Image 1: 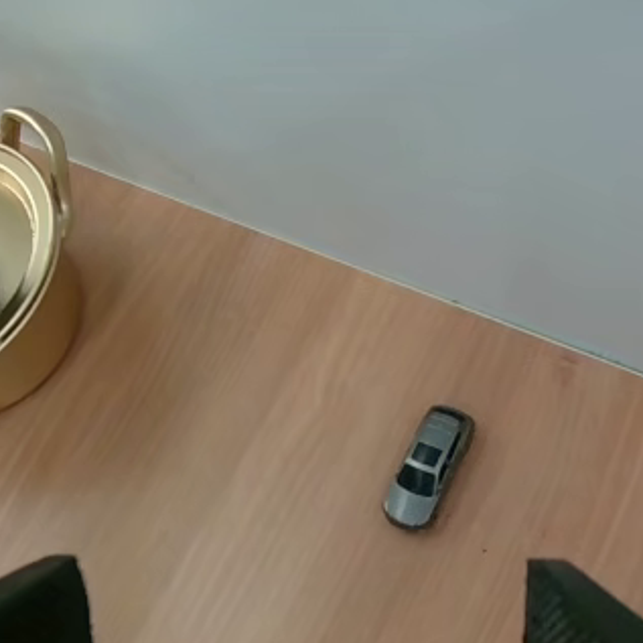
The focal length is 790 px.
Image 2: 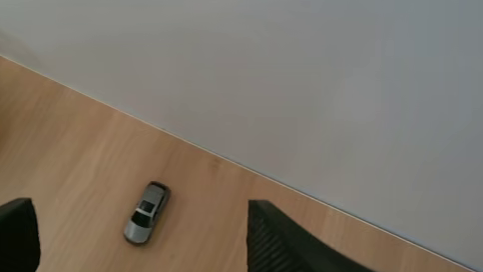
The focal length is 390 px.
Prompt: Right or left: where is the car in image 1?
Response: Right.

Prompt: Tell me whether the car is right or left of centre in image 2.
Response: Left.

